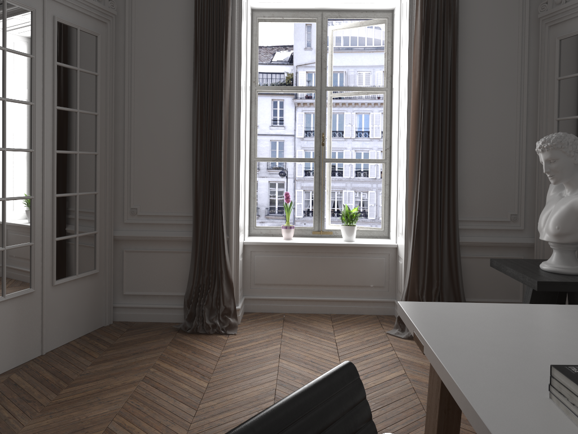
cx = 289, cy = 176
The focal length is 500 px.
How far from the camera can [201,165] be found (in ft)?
14.4

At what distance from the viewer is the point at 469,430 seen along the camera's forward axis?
8.88ft

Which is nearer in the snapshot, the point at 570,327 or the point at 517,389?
the point at 517,389

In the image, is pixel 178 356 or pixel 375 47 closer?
pixel 178 356

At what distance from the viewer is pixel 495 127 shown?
442 centimetres

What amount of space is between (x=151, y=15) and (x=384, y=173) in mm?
2757

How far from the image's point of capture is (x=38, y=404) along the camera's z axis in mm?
2927

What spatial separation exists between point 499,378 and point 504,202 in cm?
312

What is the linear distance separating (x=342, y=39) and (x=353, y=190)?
2.41 meters

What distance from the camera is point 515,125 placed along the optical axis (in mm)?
4414

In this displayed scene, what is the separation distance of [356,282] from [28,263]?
2840 mm

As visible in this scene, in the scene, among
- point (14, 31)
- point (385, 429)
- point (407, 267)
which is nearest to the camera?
point (385, 429)

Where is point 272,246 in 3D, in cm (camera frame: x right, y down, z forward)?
(-16, 68, 484)

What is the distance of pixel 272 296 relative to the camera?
190 inches

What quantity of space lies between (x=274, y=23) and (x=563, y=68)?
4847 millimetres

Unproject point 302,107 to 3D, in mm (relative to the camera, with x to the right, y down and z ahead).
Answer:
(212, -1101, 7992)

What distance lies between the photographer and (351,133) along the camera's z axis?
7.96m

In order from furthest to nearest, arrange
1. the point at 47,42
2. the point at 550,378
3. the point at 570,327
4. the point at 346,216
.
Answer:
1. the point at 346,216
2. the point at 47,42
3. the point at 570,327
4. the point at 550,378

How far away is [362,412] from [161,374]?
2513 mm

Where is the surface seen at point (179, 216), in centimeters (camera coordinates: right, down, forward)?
(-99, 36, 450)

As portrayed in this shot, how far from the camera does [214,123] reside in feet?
14.4

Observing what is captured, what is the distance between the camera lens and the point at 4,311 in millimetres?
3365
